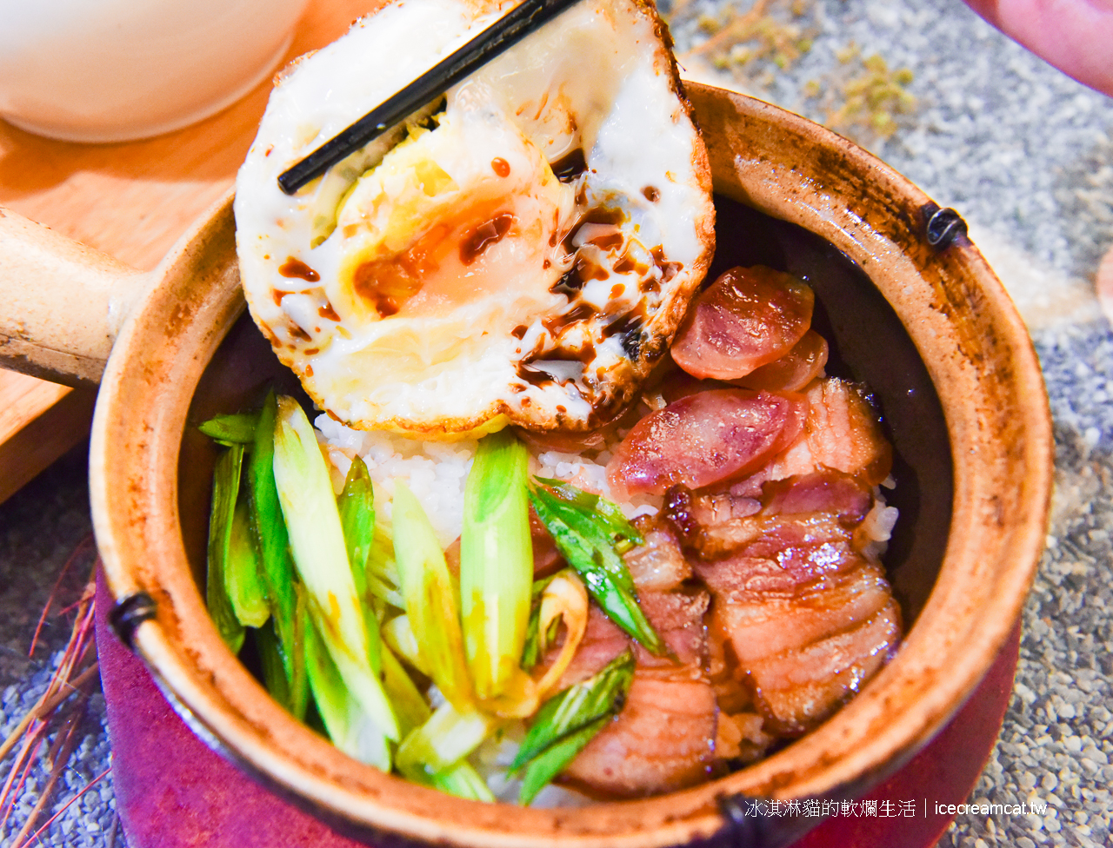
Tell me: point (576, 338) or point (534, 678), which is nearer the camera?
point (534, 678)
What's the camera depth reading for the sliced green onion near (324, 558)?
17.6 cm
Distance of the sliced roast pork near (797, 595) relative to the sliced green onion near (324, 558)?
8.7 cm
